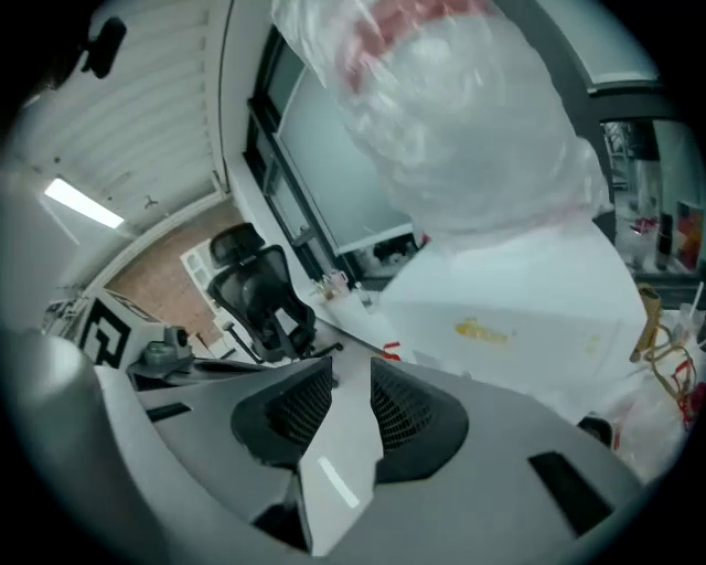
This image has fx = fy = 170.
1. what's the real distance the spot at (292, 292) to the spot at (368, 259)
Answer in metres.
around 0.73 meters
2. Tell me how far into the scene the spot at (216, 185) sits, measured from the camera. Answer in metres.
around 2.15 meters
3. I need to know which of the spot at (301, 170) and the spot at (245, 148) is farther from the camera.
the spot at (245, 148)
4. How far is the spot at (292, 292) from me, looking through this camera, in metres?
around 1.12 meters
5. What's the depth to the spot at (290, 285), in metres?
around 1.11 meters
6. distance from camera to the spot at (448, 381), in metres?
around 0.07 meters
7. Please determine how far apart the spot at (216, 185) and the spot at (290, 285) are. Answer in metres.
around 2.72 meters
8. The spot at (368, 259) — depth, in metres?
around 1.49 meters
